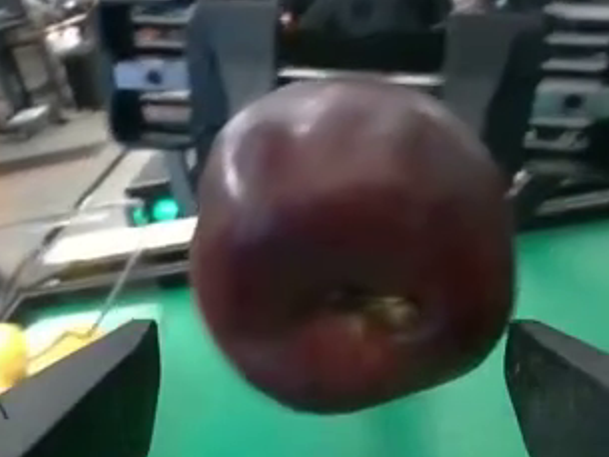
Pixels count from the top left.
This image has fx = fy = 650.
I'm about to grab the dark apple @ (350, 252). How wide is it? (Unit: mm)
I'd put it at 53 millimeters.
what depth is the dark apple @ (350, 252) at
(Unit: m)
The camera is 0.100 meters from the dark apple @ (350, 252).
